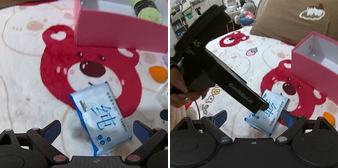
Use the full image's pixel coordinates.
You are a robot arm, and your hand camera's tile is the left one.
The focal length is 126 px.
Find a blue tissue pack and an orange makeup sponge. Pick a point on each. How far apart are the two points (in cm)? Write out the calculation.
Blue tissue pack: pixel (100, 118), depth ≈ 20.7 cm
Orange makeup sponge: pixel (158, 73), depth ≈ 27.5 cm
Difference in the image plane ≈ 16.7 cm
Depth difference = 27.5 - 20.7 = 6.8 cm
Straight-line distance = √(difference in the image plane² + depth difference²) = √(16.7² + 6.8²) = 18.0 cm
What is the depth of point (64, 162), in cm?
5.8
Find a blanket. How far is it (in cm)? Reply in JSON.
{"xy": [10, 89], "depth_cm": 21.1}
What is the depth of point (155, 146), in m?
0.067
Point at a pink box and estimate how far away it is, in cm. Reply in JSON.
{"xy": [121, 34], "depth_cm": 24.2}
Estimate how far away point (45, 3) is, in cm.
29.0
